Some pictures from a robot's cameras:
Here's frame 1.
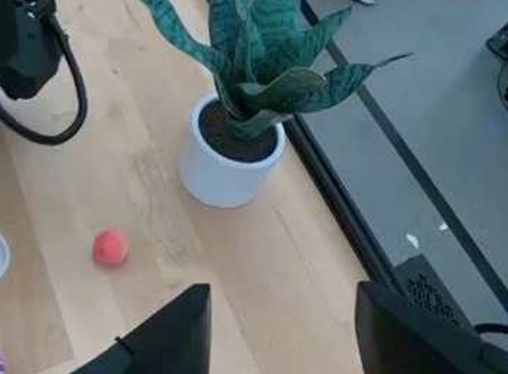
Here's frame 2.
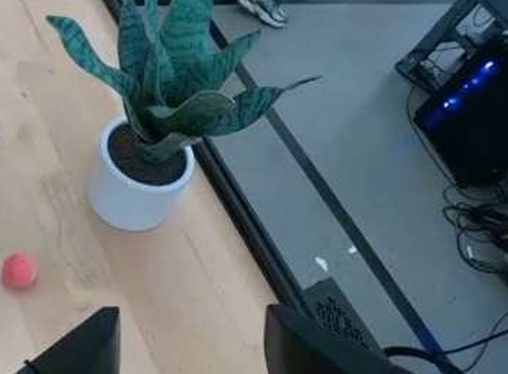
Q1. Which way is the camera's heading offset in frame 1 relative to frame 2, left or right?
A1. left

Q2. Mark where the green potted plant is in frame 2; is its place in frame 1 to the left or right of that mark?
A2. right

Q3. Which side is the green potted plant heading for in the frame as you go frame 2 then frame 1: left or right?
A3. right

